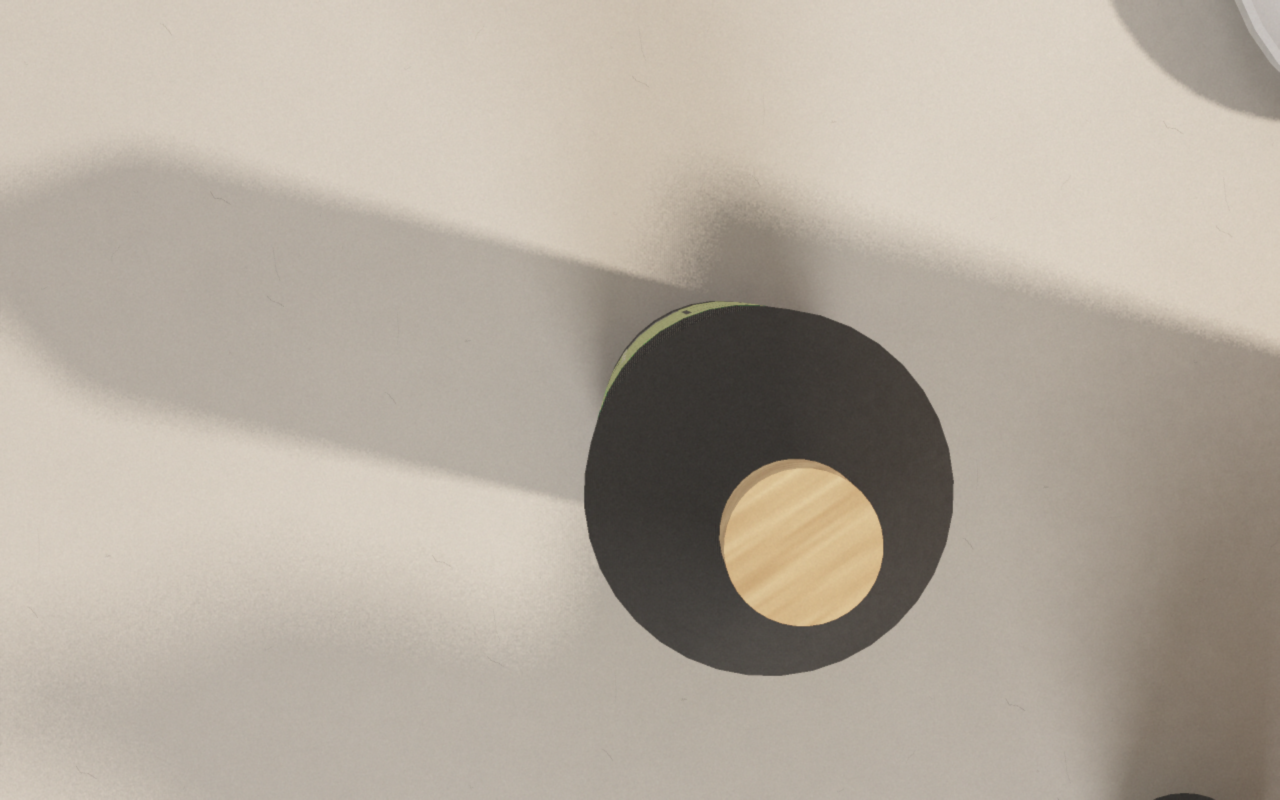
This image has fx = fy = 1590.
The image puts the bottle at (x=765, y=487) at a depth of 0.299 meters.
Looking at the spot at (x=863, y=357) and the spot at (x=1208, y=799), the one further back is the spot at (x=1208, y=799).
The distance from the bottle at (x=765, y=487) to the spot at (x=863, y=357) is 0.078 meters.
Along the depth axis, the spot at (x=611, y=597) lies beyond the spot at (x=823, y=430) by 0.282 meters.
